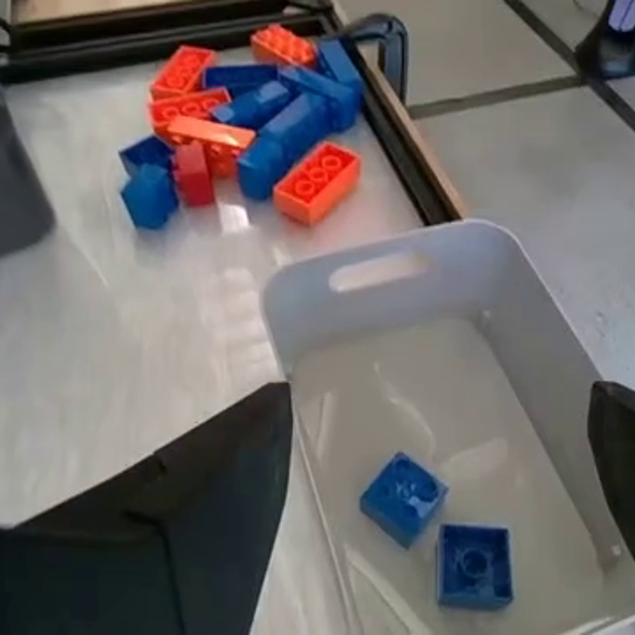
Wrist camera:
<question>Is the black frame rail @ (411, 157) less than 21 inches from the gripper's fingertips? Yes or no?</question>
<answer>Yes.</answer>
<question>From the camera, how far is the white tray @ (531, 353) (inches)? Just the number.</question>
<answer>12.0</answer>
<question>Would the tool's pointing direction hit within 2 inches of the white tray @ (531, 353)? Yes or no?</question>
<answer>No.</answer>
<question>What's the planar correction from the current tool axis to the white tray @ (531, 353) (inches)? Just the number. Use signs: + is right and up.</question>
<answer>[2.7, -2.7]</answer>
